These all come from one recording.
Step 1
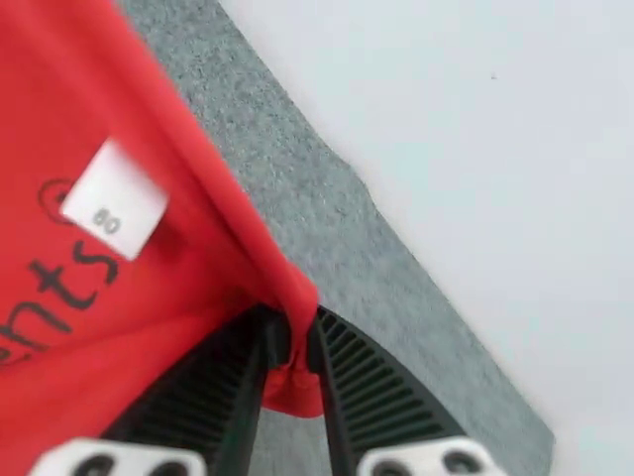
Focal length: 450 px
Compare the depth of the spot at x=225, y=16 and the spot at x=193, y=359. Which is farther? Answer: spot at x=225, y=16
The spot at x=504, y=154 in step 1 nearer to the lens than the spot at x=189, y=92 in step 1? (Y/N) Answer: N.
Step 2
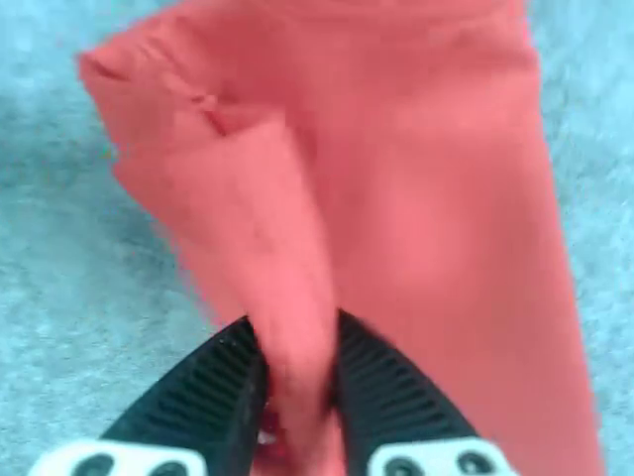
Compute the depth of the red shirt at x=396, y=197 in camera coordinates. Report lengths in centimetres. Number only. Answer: 14.8
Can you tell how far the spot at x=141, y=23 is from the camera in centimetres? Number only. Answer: 13.2
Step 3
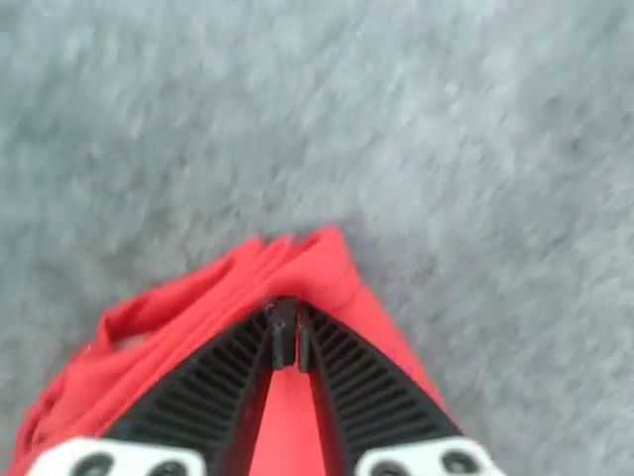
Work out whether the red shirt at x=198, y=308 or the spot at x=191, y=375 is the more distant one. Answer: red shirt at x=198, y=308
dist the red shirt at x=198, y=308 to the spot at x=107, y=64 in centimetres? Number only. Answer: 6.9
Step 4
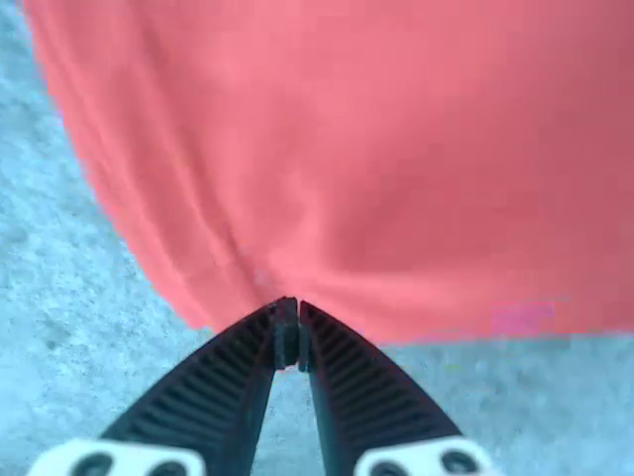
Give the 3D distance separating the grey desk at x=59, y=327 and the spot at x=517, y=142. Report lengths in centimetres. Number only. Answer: 18.5
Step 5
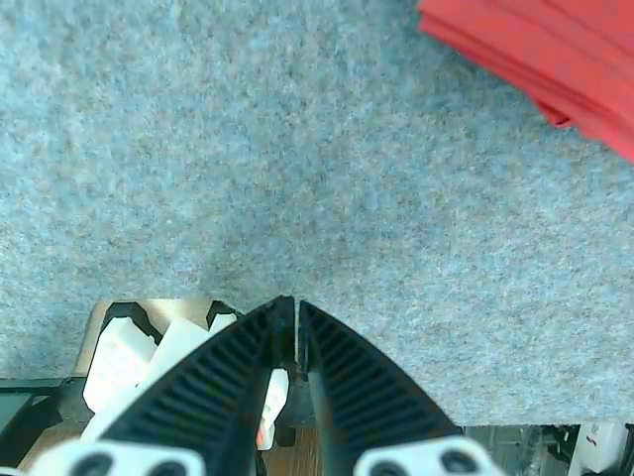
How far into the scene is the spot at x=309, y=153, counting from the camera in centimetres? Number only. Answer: 19.0
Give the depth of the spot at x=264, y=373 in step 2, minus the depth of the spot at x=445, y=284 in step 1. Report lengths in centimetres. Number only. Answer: -30.9
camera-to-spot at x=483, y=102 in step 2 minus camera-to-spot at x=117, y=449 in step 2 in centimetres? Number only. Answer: 6.8
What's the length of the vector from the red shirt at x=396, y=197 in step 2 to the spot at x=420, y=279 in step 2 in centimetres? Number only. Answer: 3.1
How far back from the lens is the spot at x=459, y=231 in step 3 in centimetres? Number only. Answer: 13.6
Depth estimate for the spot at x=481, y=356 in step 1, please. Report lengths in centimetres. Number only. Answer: 45.4
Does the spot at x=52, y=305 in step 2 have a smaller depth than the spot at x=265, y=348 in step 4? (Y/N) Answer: N.
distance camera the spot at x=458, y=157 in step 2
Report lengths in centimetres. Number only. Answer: 14.6
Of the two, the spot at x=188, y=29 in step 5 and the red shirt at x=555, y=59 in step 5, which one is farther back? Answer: spot at x=188, y=29 in step 5
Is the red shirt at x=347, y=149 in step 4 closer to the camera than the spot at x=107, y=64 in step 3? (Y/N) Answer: N.
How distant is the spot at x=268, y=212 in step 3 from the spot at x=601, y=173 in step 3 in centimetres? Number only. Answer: 9.9
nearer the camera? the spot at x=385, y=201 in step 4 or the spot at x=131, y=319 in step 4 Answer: spot at x=385, y=201 in step 4
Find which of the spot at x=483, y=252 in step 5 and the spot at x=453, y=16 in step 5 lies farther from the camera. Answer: spot at x=483, y=252 in step 5
